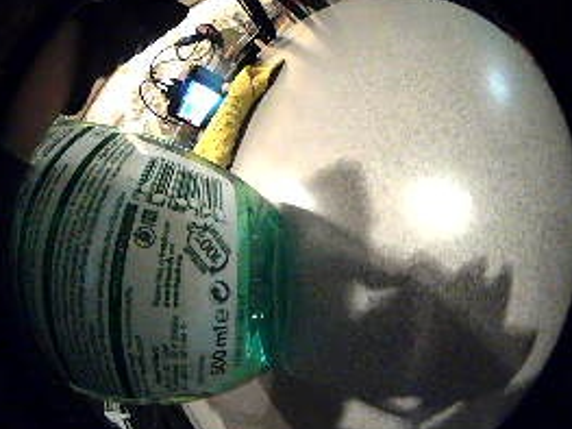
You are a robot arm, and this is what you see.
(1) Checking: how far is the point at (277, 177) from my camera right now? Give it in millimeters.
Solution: Around 90 mm.
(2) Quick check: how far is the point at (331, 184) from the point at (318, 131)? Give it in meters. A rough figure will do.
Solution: About 0.03 m apart.
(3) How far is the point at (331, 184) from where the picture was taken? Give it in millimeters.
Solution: That's 64 mm.
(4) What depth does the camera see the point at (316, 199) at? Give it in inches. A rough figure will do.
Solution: About 3 in.
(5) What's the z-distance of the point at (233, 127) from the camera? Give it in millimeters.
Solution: That's 136 mm.
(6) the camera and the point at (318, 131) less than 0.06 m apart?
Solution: no
